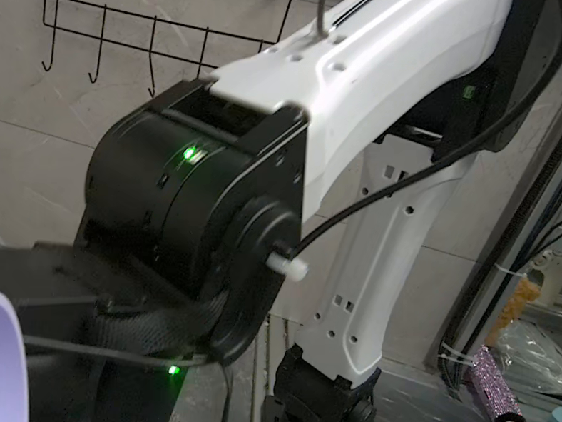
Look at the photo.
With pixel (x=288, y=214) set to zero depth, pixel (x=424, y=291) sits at 63.9 centimeters.
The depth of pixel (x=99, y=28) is 68.3 centimeters.
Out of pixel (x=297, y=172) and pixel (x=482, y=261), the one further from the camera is pixel (x=482, y=261).
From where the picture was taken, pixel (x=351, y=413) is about 44.7 centimeters away.
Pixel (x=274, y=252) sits 17.6 centimeters from the camera.
